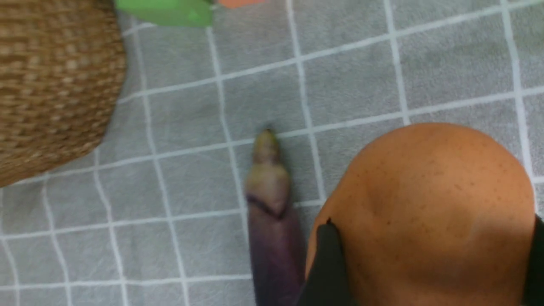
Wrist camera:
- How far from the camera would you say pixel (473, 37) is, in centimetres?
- roughly 18.5 centimetres
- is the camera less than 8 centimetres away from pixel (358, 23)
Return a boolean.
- false
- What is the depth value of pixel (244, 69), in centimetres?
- roughly 22.9 centimetres
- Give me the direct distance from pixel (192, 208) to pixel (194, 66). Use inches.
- roughly 3.6 inches
